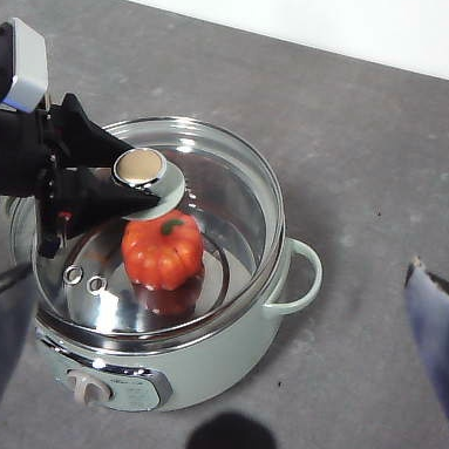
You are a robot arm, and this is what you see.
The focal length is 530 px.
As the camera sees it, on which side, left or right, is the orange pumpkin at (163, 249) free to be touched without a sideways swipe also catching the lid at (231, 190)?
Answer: Left
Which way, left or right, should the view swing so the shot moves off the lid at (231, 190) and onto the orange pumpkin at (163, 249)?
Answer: Left
